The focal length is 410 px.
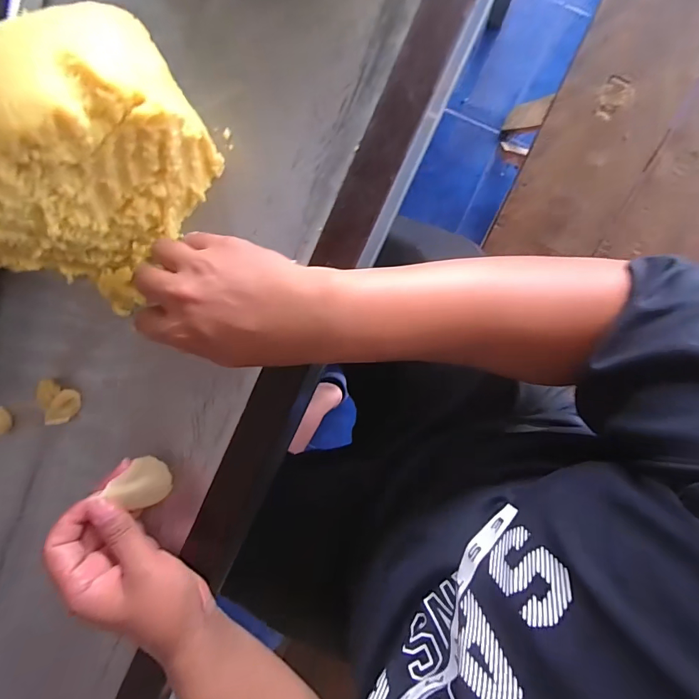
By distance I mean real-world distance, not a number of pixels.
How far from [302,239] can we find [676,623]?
0.306 metres

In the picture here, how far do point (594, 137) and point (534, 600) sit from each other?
21.63 inches

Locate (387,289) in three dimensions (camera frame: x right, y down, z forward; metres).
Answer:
(0.025, -0.040, 0.270)

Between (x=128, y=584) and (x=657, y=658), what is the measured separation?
12.18 inches

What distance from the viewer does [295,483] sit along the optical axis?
58.5cm

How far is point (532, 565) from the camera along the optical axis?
0.225 meters

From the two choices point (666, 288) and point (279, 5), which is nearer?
point (666, 288)

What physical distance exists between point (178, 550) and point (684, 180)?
0.709 meters

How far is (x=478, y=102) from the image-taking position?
3.554ft

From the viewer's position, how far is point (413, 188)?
103.8 cm

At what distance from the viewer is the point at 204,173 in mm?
328

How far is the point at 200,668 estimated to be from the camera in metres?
0.301

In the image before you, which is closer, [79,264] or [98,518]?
[98,518]

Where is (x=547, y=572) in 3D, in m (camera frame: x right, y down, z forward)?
(0.103, 0.116, 0.214)

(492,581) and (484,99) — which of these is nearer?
(492,581)

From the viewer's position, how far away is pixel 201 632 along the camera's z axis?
0.307 meters

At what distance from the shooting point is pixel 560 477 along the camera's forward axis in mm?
264

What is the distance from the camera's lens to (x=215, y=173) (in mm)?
332

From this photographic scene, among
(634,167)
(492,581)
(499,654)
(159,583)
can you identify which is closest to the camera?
(499,654)

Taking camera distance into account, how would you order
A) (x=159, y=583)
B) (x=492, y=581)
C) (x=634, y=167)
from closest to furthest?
(x=492, y=581) → (x=159, y=583) → (x=634, y=167)

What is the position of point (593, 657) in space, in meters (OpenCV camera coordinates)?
(0.101, 0.128, 0.170)

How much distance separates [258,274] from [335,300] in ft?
0.179

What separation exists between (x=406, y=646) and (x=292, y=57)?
0.448 metres
